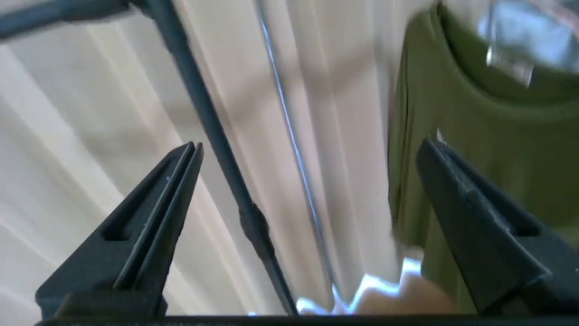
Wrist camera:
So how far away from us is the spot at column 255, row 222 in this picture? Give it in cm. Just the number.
39.3
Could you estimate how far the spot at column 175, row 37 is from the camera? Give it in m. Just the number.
0.255
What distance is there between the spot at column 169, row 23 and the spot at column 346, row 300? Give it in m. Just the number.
1.075
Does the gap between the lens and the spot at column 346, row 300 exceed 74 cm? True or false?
true
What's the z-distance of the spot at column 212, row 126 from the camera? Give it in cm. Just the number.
30.6
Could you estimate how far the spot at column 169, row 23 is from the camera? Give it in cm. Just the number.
24.8
